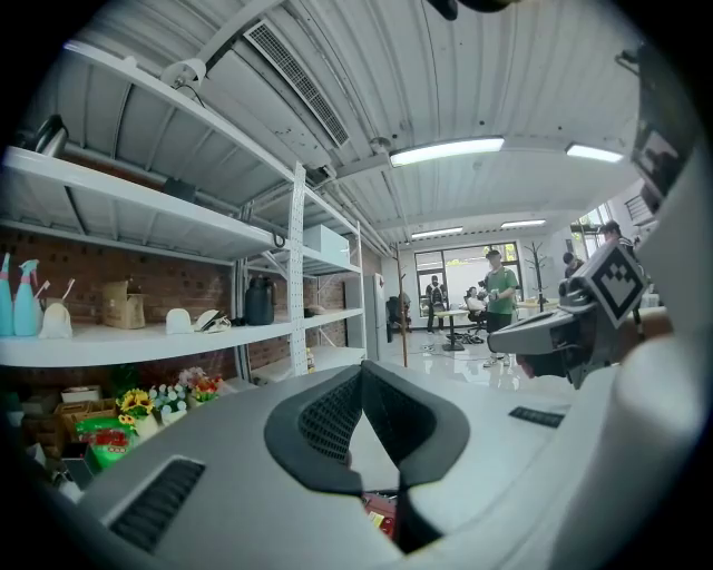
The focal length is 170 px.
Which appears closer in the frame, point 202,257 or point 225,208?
point 202,257

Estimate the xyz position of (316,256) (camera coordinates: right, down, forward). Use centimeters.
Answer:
(-26.6, -17.5, 104.9)

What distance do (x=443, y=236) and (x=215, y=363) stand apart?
589.9cm

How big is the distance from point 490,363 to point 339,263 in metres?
2.63

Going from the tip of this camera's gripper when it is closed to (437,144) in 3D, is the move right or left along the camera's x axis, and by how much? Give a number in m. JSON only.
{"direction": "right", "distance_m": 0.710}

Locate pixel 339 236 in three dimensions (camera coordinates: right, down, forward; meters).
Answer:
(-0.174, -0.424, 1.466)

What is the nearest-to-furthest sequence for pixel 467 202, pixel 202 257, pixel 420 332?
pixel 202 257 < pixel 467 202 < pixel 420 332

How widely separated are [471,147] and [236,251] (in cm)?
210.0

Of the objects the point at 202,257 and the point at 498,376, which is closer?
the point at 202,257

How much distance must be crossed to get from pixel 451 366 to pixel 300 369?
237.4cm

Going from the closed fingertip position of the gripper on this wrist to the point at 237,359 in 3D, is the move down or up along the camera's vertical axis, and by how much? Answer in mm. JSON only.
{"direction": "down", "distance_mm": 472}

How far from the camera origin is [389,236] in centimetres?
460.7

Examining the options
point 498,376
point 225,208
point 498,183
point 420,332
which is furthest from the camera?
point 420,332

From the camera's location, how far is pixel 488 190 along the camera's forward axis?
2438 millimetres

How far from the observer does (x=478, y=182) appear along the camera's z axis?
223.4 cm

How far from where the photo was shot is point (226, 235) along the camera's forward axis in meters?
0.56

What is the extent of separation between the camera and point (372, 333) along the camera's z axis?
248.1cm

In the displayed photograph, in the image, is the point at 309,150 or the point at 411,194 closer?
the point at 309,150

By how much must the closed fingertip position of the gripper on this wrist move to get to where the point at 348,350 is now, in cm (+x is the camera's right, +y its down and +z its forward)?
(-11.8, 63.2, 157.0)

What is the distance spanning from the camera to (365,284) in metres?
2.58

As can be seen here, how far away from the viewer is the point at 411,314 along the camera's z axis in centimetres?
507.9

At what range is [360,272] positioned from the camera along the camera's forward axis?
1732mm

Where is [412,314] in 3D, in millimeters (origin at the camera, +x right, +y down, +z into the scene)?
(1675, 948, 5069)

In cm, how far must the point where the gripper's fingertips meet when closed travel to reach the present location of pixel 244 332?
62.6

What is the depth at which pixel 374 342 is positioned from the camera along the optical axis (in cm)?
245.7

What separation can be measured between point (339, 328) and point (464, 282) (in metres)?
4.41

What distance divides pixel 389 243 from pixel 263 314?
15.986 ft
